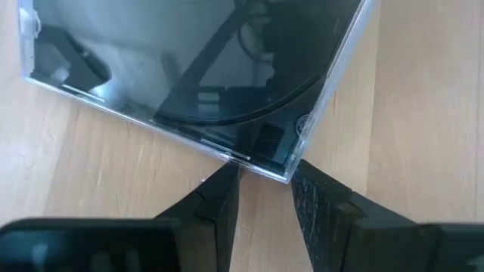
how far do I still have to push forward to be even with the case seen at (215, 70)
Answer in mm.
19 mm

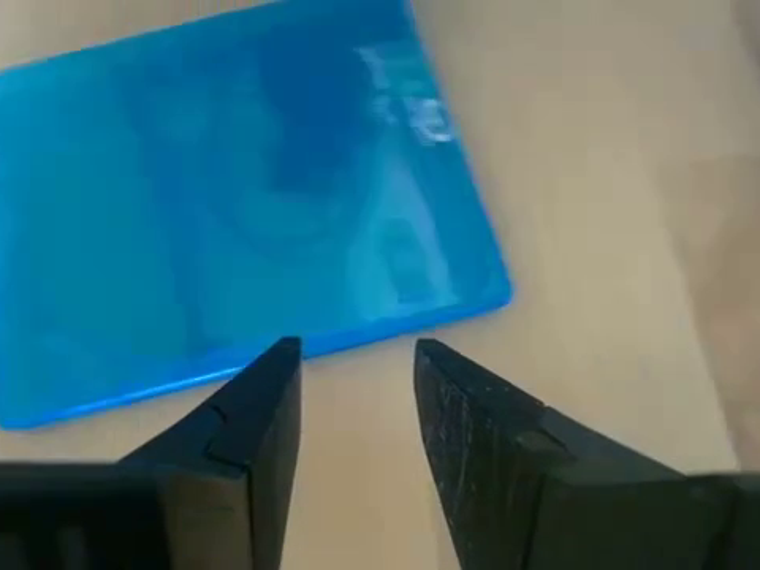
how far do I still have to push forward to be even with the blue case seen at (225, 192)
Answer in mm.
76 mm

